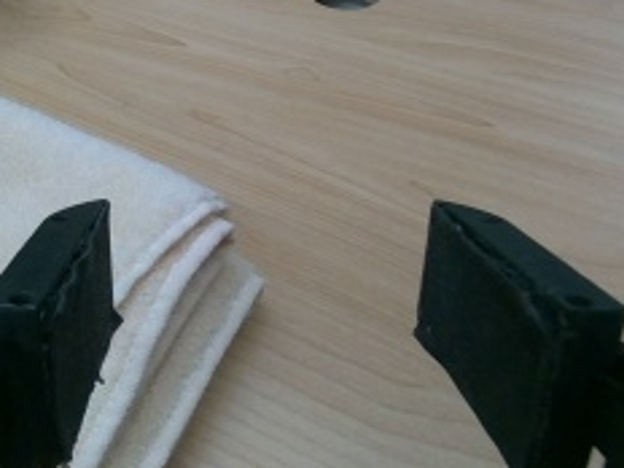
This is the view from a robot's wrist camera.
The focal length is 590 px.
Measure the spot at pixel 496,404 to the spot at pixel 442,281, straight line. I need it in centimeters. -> 2.1 cm.
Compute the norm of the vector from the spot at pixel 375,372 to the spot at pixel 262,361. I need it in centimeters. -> 4.0 cm.
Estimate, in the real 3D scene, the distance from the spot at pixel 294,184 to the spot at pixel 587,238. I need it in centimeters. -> 12.3 cm.
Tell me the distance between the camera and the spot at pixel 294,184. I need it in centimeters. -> 26.9 cm.
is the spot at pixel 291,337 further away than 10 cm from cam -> Yep.
